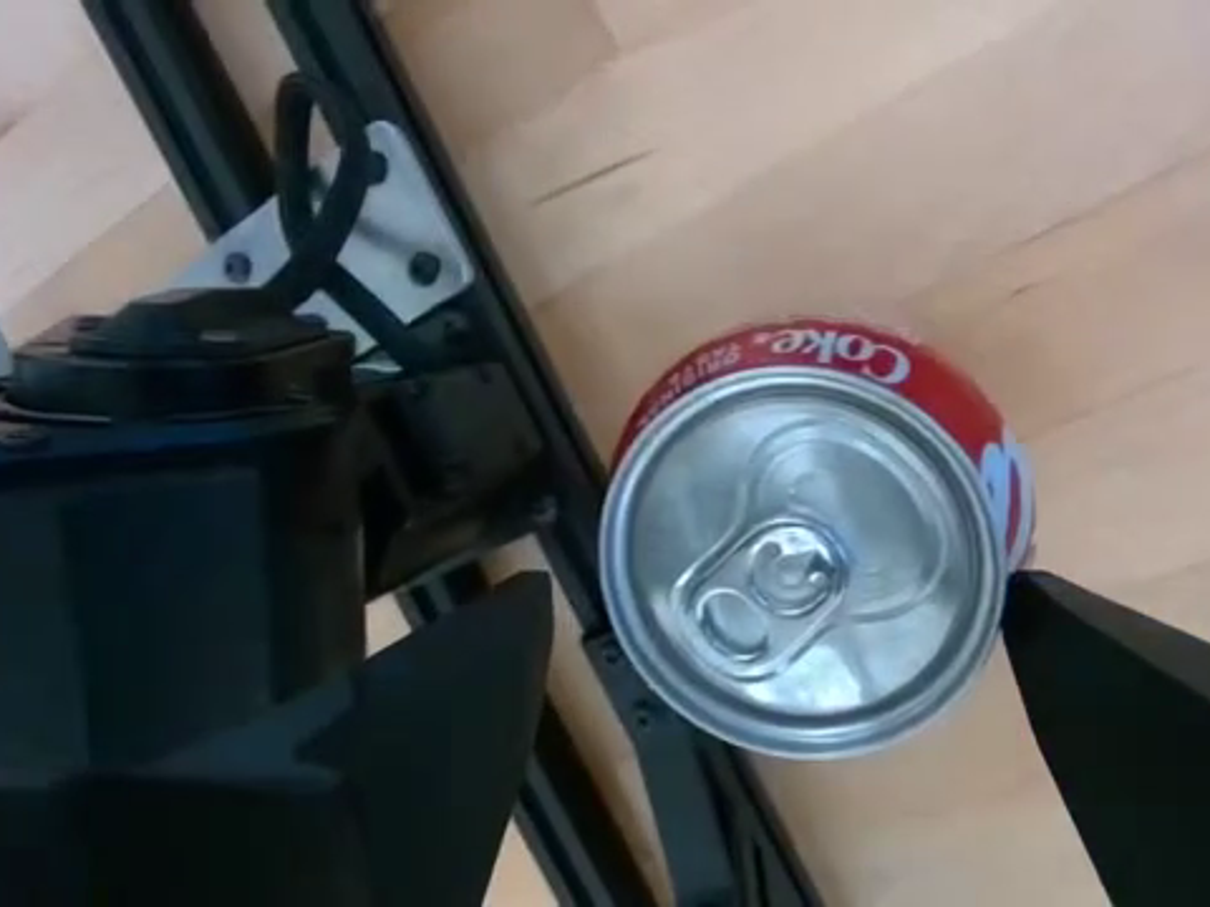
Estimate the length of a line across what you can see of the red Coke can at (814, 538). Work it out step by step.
Actual size ≈ 5.4 cm
Edge pixels: (615, 472), (1003, 601)
Size in pixels = √((1003 − 615)² + (601 − 472)²) = 409 px
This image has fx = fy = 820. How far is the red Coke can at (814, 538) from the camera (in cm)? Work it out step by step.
Depth = focal length × actual size / size in pixels = 820 × 5.4 / 409 = 10.8 cm
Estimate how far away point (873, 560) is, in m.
0.108
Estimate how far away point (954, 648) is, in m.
0.107
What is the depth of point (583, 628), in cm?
25.6
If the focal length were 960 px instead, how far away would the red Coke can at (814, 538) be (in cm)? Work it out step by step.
Depth = focal length × actual size / size in pixels = 960 × 5.4 / 409 = 12.7 cm
